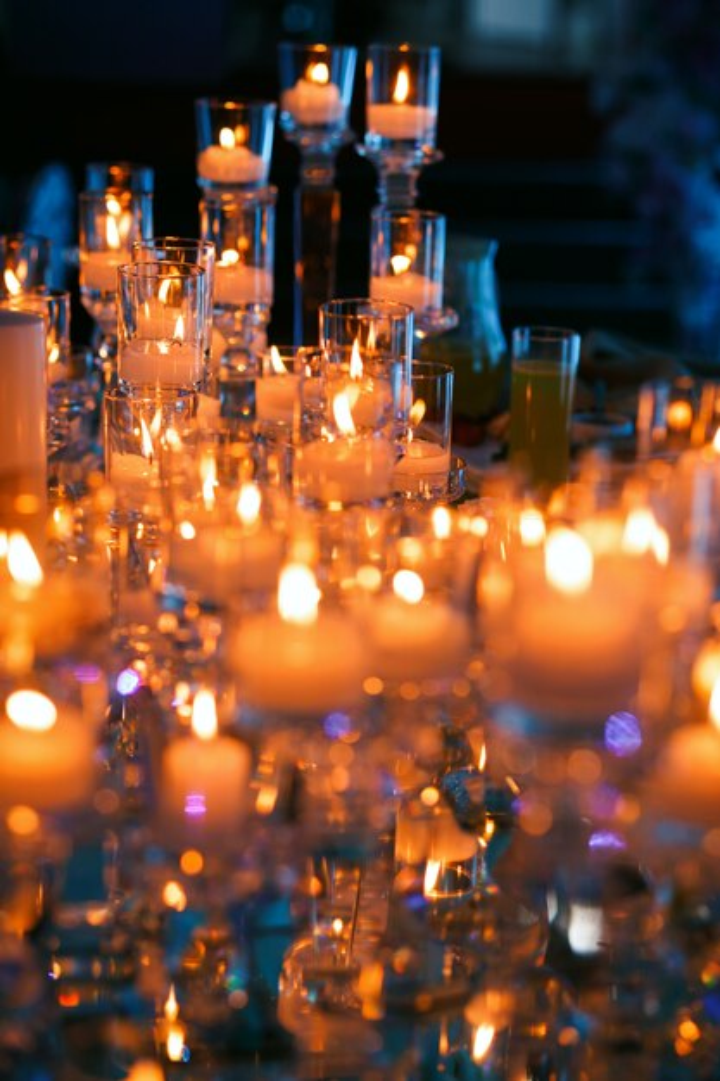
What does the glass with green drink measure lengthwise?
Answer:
0.15 metres.
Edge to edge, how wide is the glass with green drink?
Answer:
About 0.06 metres, judging by the image.
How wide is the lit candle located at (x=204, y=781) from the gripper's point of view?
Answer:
Looks like 0.05 metres.
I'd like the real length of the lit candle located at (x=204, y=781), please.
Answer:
Roughly 0.09 metres.
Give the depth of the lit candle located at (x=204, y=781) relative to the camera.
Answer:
I'd estimate 1.53 metres.
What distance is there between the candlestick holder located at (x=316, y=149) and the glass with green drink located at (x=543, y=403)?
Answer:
It's about 0.42 metres.
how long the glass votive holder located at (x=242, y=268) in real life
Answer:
Probably 0.17 metres.
